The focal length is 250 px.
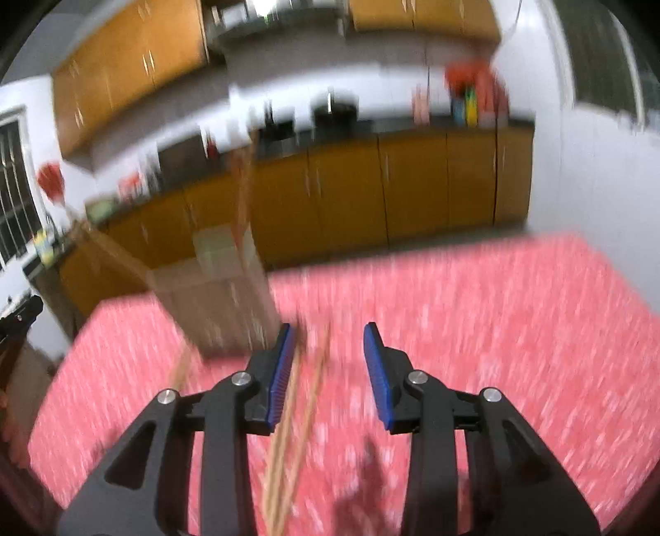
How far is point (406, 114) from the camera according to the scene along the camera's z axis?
157.6cm

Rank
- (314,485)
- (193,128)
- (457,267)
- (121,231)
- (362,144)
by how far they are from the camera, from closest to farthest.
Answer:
(314,485) → (457,267) → (362,144) → (121,231) → (193,128)

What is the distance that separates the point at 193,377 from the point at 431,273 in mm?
386

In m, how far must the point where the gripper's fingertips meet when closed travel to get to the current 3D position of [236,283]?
0.145

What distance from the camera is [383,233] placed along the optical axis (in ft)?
4.915

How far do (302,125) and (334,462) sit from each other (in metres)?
1.873

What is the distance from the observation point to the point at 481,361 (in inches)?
9.24

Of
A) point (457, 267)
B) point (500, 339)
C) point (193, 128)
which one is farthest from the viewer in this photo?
point (193, 128)

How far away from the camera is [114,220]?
126.7 cm

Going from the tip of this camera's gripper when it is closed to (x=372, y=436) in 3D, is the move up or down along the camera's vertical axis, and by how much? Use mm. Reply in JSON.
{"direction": "down", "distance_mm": 120}

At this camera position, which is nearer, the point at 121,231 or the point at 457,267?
the point at 457,267

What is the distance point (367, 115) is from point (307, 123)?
1.434 ft

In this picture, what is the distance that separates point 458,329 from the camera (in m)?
0.281

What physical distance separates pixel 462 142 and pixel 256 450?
159.9 cm

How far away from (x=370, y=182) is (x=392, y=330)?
116.3 centimetres

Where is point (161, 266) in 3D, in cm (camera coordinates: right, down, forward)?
(-117.5, -2.0, 149.4)

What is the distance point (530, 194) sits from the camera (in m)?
1.370

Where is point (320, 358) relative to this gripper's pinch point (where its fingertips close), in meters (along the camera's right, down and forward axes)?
(-0.012, 0.070, 0.160)

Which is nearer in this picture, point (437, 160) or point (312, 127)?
point (437, 160)

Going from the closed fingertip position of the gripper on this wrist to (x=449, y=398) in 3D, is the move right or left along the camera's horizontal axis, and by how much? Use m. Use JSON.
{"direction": "right", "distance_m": 0.037}

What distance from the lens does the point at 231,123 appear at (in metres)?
1.540

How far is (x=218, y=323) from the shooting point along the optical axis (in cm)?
27.0

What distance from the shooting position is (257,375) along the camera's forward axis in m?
0.085

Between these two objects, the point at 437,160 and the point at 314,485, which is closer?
the point at 314,485

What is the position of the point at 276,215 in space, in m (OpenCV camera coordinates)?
(-0.293, -0.301, 1.386)

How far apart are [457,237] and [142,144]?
101.48 inches

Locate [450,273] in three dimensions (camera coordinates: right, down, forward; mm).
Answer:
(195, 7, 374)
